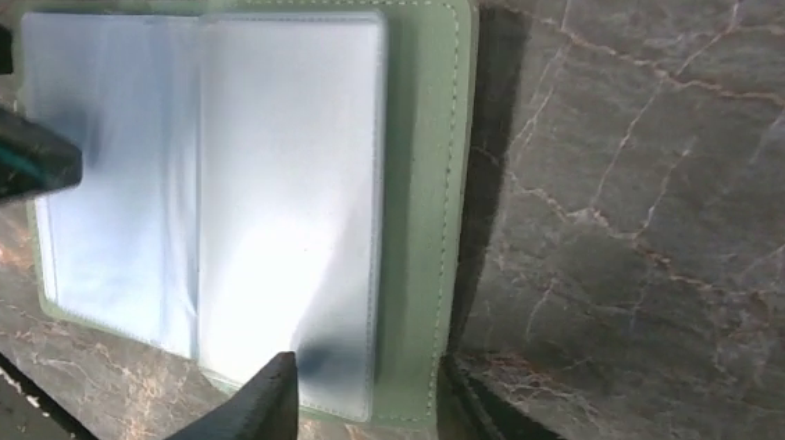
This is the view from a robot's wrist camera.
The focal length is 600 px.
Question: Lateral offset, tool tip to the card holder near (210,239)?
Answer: Left 0.042 meters

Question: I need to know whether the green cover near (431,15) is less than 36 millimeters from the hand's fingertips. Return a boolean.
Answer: False

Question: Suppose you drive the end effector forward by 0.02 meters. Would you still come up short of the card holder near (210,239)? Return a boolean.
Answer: True

